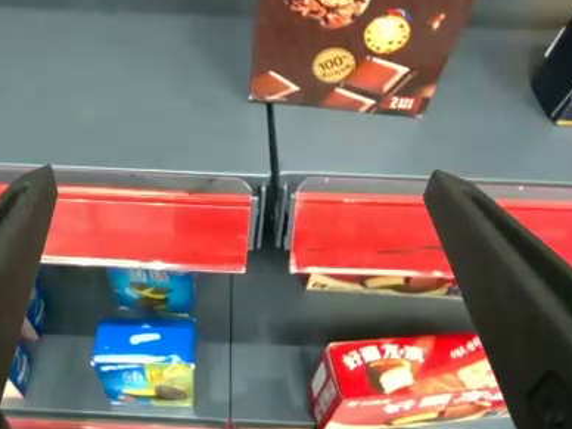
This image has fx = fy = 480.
**From the camera, how far is the point at x=381, y=416? No need to be exact. Write numbers in words.**
Twenty inches.

**Which is at a greater distance from the camera, the point at x=161, y=333 or the point at x=182, y=3?**
The point at x=161, y=333.

**Is the point at x=260, y=279 less than 40 inches away from where the picture was taken? Return a boolean.**
True

**Do you think the point at x=74, y=391 or the point at x=307, y=210 is closer to the camera?**
The point at x=307, y=210.

